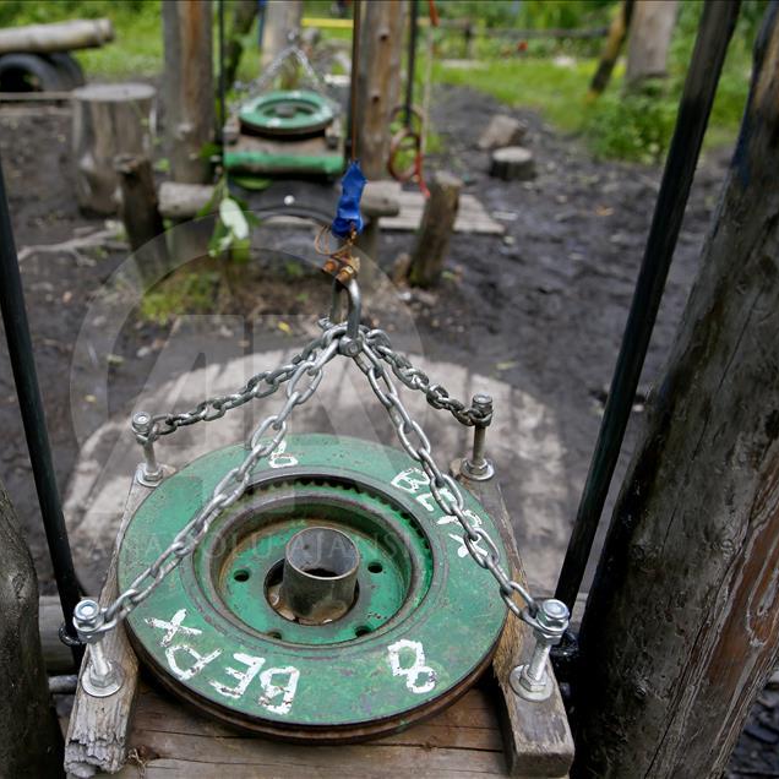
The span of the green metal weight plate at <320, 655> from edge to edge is 33.4cm.
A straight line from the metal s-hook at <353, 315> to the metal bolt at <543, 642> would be 28.8cm long.
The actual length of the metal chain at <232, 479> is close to 29.9cm.
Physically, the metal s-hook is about 5.8cm in length.
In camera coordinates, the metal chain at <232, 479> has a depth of 81.9cm.
